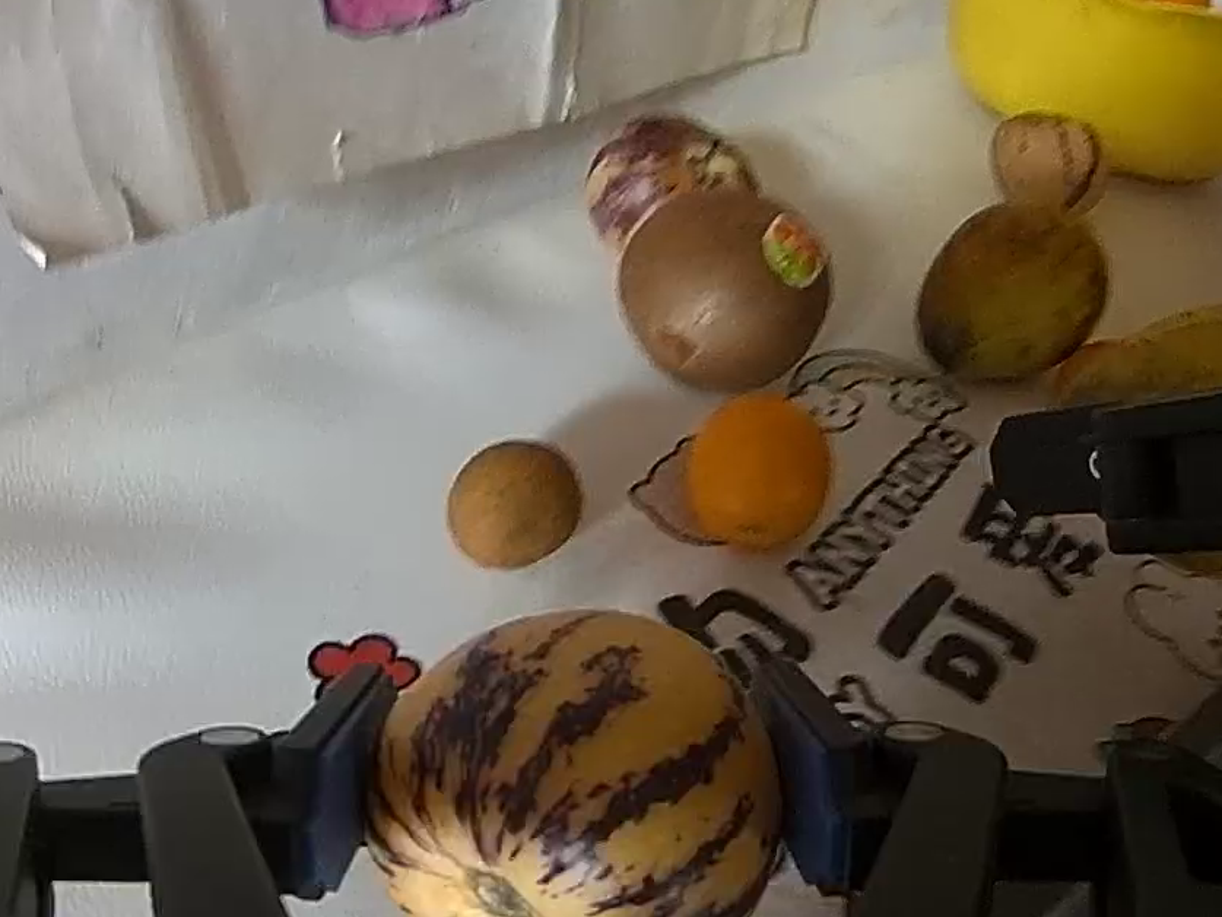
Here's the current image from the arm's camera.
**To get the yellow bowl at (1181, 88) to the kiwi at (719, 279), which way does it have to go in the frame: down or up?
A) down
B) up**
A

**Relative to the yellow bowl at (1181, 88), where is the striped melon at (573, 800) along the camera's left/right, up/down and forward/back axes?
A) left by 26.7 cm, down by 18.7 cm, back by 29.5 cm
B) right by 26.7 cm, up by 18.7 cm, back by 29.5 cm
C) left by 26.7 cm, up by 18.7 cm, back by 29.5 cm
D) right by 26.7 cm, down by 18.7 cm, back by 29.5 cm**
A

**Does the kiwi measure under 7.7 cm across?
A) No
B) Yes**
B

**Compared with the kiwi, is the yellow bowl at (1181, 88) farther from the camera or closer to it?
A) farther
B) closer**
A

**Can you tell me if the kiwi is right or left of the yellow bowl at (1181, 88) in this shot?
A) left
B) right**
A

